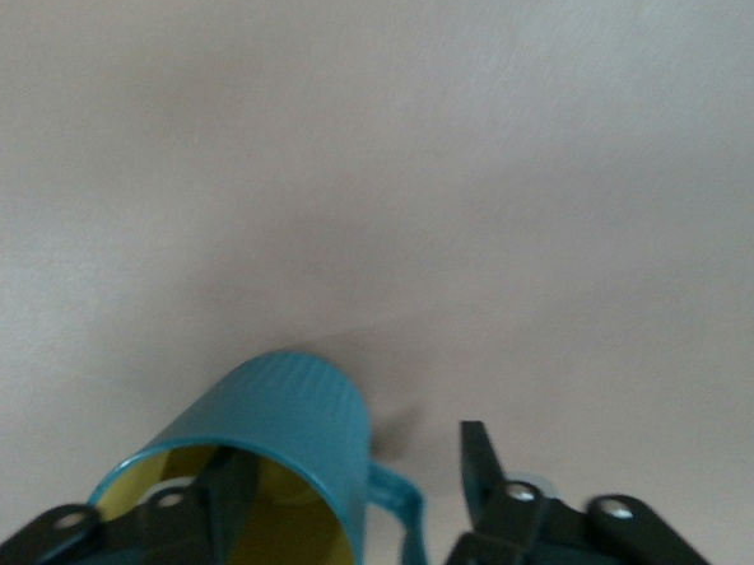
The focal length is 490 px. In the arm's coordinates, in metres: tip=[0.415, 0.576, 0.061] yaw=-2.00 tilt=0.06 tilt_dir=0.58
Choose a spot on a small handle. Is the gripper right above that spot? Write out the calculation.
Small handle: at (406, 514)
Where the gripper would land: (372, 377)
Gap right in the image ~ 0.015 m
Gap up in the image ~ -0.049 m
Image right, in the arm's axes = (cos(yaw), sin(yaw)) = (cos(-2.00), sin(-2.00)) = (-0.416, -0.909)
Image up, in the arm's axes = (-sin(yaw), cos(yaw)) = (0.909, -0.416)
Move = gap right * image right + gap up * image up = 0.015 * (-0.416, -0.909) + (-0.049) * (0.909, -0.416) = (-0.051, 0.007) m
Target = tip + move = (0.415, 0.576) + (-0.051, 0.007) = (0.364, 0.583) m
Length of the move = sqrt((-0.051)**2 + 0.007**2) = 0.051 m
Lined up (within 0.02 m)? 0.051 >= 0.02, so no
